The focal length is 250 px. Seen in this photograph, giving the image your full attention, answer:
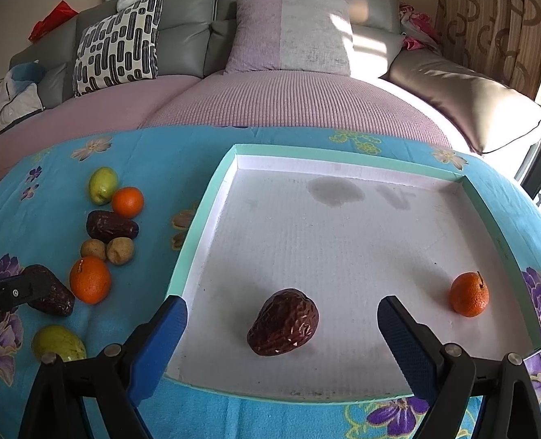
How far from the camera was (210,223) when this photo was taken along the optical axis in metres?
0.212

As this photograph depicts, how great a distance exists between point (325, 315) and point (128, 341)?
5.05 inches

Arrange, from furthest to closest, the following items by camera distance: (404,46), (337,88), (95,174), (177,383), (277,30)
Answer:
(404,46) > (277,30) > (337,88) > (95,174) > (177,383)

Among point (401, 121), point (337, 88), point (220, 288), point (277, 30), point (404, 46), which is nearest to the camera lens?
point (220, 288)

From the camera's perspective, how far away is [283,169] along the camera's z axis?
27.5 cm

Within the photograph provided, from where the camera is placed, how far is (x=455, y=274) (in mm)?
178

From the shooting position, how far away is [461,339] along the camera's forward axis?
0.135 meters

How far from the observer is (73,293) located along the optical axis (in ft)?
0.494

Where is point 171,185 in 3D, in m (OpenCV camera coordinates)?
(-0.112, -0.039, 0.267)

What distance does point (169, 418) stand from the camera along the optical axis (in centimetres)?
10.7

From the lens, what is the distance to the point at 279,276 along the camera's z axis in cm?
18.3

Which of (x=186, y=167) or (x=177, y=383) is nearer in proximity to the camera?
(x=177, y=383)

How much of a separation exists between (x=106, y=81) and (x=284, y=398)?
1.004 m

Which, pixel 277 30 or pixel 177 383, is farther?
pixel 277 30

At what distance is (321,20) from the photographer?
59.2 centimetres

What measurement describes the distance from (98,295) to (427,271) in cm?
27.3

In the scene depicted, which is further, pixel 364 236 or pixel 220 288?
pixel 364 236

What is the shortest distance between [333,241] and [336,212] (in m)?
0.037

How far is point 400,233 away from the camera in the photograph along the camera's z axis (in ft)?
0.703

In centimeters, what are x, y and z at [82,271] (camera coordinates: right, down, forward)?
(-14.8, 3.9, 15.1)

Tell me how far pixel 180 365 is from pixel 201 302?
0.049 metres

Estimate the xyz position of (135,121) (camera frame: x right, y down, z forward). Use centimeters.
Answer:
(-31.4, -22.8, 48.7)

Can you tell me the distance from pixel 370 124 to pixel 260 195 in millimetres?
293
